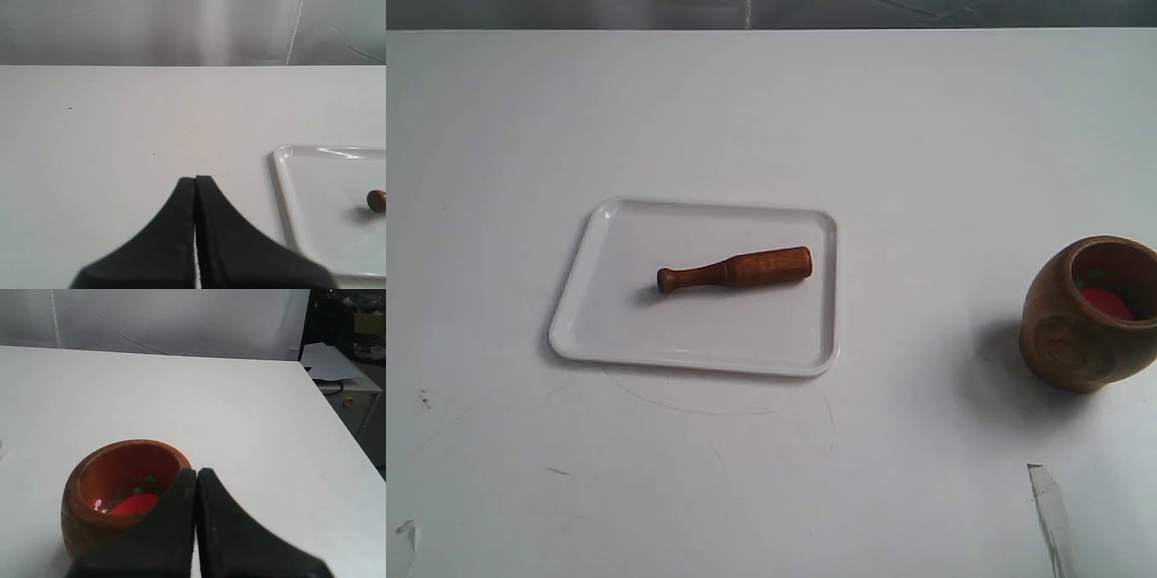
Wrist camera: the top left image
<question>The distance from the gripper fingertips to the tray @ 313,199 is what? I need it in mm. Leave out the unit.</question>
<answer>276</answer>
